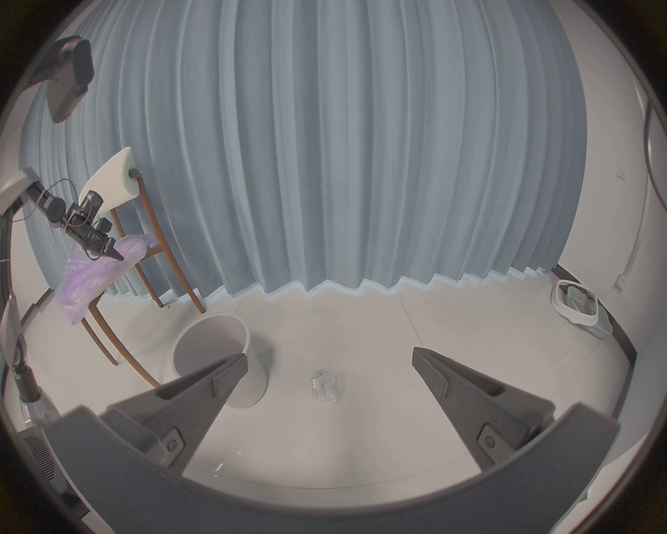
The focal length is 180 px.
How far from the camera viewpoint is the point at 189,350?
0.41 metres

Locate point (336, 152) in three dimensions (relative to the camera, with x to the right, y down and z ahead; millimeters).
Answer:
(16, -406, 565)

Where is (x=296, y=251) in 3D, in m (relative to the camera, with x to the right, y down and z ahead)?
(-0.159, -0.073, 0.784)

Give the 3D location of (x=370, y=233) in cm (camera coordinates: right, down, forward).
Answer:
(15.7, -14.5, 72.5)

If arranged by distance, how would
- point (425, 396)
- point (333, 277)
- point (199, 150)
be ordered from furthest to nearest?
point (333, 277), point (199, 150), point (425, 396)

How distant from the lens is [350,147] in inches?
20.72

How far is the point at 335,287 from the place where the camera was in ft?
2.96

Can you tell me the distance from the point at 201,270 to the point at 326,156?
77.5 centimetres

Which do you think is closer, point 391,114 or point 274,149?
point 391,114

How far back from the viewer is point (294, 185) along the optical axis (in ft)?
1.98

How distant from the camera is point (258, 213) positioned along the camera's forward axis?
0.66 metres

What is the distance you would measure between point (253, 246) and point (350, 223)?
0.40 m

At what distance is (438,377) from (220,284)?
1.05 meters

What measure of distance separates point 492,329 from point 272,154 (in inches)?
45.43

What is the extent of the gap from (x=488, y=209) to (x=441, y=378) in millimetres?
899

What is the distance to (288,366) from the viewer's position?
57.0 centimetres

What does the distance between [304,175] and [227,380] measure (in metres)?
0.63

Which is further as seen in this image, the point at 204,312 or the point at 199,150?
the point at 204,312

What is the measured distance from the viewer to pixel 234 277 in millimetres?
814

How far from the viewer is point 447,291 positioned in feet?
2.67

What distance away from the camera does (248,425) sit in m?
0.39

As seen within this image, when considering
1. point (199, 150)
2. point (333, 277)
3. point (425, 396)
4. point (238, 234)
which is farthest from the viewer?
point (333, 277)

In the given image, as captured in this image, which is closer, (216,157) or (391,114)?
(391,114)
